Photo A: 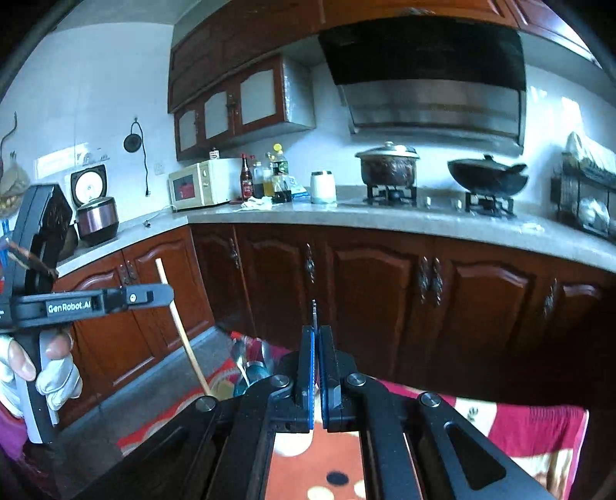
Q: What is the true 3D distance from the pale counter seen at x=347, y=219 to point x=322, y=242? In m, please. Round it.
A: Looks like 0.13 meters.
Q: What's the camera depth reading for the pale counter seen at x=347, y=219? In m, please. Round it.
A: About 0.70 meters.
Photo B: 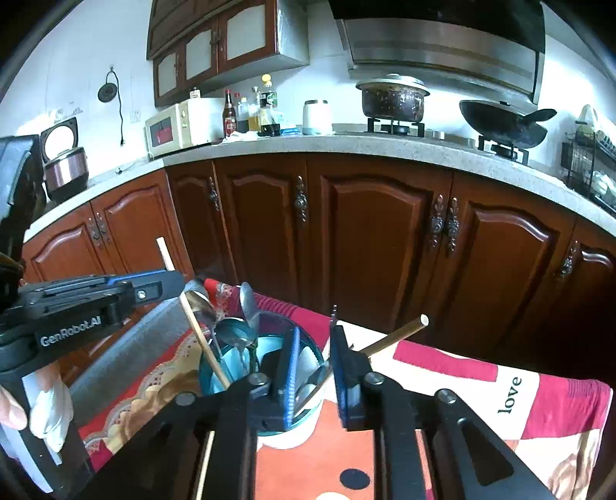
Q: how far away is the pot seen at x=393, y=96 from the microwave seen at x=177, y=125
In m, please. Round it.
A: Approximately 1.10 meters.
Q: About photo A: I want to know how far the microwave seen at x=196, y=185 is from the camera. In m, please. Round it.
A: The depth is 1.29 meters.
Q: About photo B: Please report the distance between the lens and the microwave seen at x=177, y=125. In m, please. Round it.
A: Its depth is about 0.96 meters.
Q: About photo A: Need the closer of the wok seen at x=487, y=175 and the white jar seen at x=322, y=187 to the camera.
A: I'd say the wok.
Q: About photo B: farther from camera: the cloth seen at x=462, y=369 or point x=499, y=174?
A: The more distant is point x=499, y=174.
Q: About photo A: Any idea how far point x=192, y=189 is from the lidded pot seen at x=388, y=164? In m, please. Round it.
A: They're about 1.19 meters apart.
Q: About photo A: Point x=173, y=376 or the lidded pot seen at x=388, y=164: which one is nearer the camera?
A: The closer one is the lidded pot seen at x=388, y=164.
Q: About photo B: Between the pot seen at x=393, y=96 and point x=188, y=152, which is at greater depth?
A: Point x=188, y=152, by depth.
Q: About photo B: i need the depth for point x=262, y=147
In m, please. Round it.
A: Roughly 0.64 meters.
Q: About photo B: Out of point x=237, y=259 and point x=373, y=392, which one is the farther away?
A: I think point x=237, y=259.
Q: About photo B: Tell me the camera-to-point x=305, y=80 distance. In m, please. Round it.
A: It's roughly 0.93 meters from the lens.
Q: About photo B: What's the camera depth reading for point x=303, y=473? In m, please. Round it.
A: Somewhere near 0.21 meters.
